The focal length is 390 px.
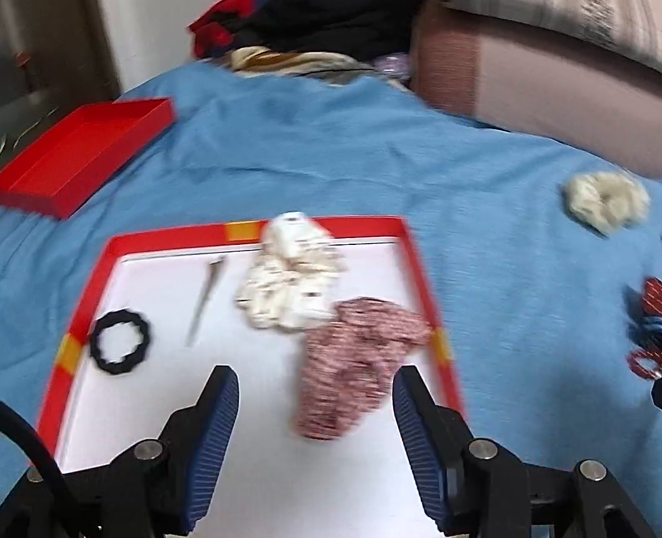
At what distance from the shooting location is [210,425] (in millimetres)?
80

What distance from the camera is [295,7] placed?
0.61 metres

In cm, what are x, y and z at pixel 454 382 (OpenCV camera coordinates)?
(7.6, 6.9, 21.9)

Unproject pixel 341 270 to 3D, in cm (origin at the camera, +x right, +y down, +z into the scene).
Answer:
(0.8, 0.1, 30.5)

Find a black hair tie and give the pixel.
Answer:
(120, 342)

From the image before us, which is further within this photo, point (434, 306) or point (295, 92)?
point (295, 92)

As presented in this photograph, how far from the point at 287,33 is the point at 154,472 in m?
0.74

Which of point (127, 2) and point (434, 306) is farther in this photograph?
point (127, 2)

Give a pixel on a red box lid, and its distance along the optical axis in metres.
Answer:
(77, 158), 0.458 metres

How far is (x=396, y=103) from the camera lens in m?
0.53

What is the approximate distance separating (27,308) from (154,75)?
97.0cm

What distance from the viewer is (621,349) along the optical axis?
0.845 ft

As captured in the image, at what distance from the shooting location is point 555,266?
31.8 cm

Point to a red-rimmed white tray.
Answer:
(421,264)

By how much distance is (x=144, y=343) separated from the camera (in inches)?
9.96

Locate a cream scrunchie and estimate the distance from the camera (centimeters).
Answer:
(289,277), 26.1 centimeters

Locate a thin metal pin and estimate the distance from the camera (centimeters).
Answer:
(204, 295), 28.9 centimeters

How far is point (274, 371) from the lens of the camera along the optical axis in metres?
0.24

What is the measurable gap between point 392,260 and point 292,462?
0.586 feet

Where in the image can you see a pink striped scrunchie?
(352, 364)

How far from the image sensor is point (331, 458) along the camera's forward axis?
204mm

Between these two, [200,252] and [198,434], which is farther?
[200,252]

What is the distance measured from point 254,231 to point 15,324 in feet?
0.81
